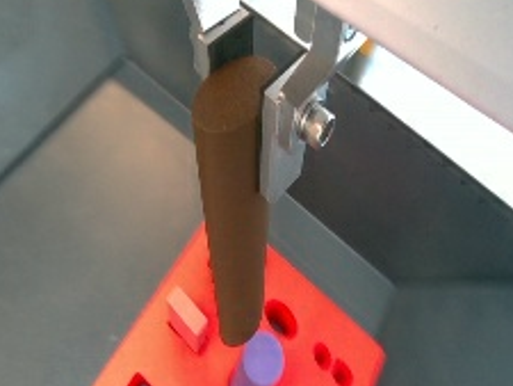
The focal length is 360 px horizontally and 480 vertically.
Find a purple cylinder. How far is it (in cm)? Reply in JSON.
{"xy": [261, 366], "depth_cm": 27.4}
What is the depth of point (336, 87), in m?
0.413
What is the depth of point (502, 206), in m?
0.367
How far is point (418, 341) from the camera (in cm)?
41.4
